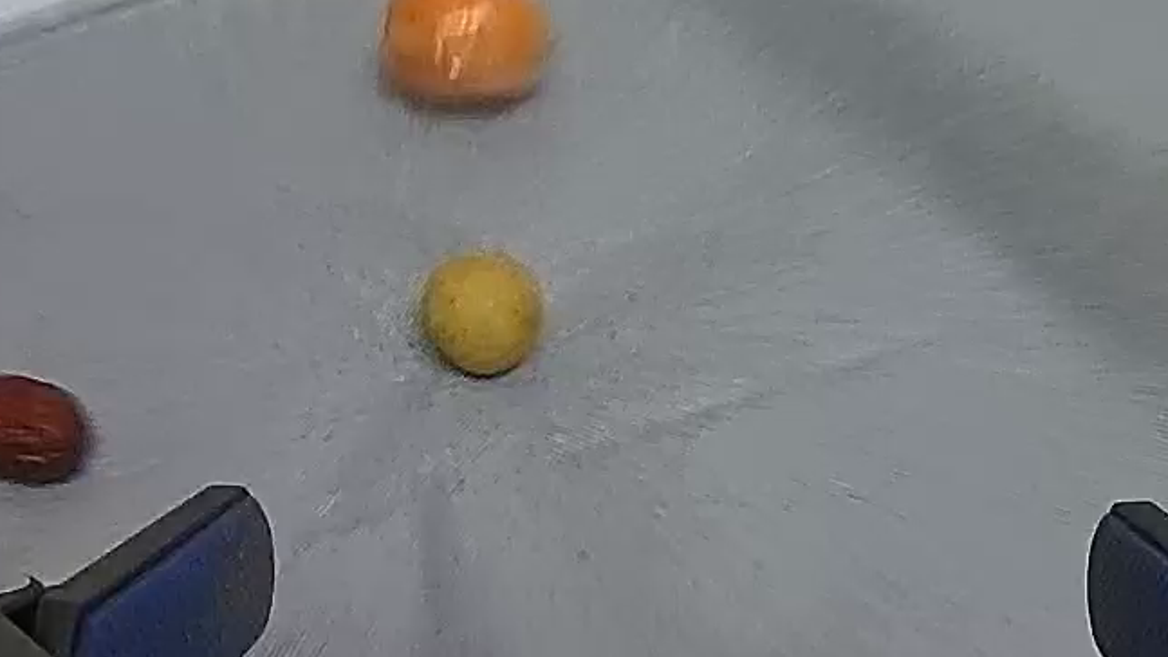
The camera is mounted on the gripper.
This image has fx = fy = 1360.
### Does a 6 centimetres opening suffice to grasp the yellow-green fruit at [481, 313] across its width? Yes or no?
yes

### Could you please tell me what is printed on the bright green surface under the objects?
The surface is plain grey, with no visible print.

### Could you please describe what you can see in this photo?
Three rounded, fruit-like objects rest on a plain grey surface: an orange one at the top, a yellow one near the middle and a dark red one at the left edge. Two gripper fingers with dark blue pads reach in from the bottom corners. The picture is somewhat blurry, and a soft shadow falls across the upper right.

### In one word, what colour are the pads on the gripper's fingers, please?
Blue

